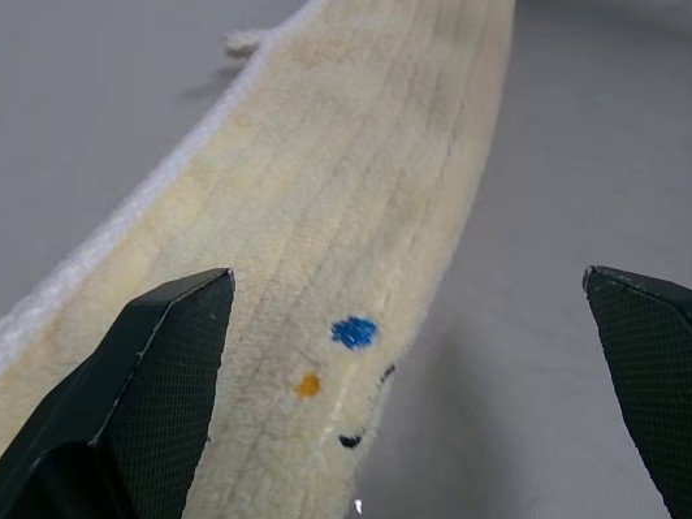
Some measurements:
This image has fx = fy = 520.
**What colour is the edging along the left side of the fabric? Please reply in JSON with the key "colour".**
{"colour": "white"}

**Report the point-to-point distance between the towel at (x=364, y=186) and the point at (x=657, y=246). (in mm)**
102 millimetres.

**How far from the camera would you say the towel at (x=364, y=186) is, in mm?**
163 millimetres.

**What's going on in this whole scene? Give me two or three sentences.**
Two dark, textured gripper fingers reach in from the left and right edges over a plain grey surface. Between and beyond them runs a long piece of pale, ribbed fabric with a white edging along its left side. Small blue, orange and black marks decorate the end of the fabric nearest the camera.

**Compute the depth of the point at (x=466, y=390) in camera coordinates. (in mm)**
137 millimetres.

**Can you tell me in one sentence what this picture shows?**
A strip of cream-coloured, fuzzy cloth with a few small coloured marks lies on a grey surface between two dark gripper fingers.

